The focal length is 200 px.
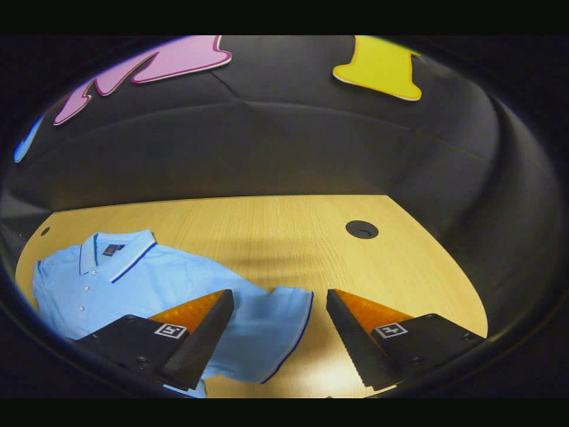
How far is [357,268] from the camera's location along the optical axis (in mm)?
228

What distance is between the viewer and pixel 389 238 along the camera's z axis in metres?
0.284

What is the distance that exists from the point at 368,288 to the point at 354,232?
0.117m

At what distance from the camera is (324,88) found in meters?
0.218

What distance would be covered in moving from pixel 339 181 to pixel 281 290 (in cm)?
27.5

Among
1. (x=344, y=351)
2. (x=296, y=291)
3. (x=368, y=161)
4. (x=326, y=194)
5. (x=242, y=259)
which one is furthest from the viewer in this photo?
(x=326, y=194)

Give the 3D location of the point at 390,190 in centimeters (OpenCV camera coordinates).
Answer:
(26.2, -6.7, 41.0)

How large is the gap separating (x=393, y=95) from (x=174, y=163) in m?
0.405

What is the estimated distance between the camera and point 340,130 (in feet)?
0.916

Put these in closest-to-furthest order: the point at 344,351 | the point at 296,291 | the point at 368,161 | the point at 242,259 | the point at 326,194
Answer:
the point at 344,351 → the point at 296,291 → the point at 242,259 → the point at 368,161 → the point at 326,194

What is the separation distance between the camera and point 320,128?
27.4 cm

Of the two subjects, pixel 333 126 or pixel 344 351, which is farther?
pixel 333 126

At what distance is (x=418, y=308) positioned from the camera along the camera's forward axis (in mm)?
165

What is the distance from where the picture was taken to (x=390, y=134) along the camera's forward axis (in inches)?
11.39

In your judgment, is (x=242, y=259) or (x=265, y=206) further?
(x=265, y=206)

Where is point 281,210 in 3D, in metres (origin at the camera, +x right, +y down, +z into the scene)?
(-0.006, -0.007, 0.344)

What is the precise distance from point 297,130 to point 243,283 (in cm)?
25.8

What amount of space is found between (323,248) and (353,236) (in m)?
0.061

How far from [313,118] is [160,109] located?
23.9 centimetres

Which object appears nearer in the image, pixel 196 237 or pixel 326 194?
pixel 196 237

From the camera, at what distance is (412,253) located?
9.86 inches

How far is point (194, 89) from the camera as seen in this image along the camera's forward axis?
0.614 feet

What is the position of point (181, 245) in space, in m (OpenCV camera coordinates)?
(-0.153, 0.054, 0.249)
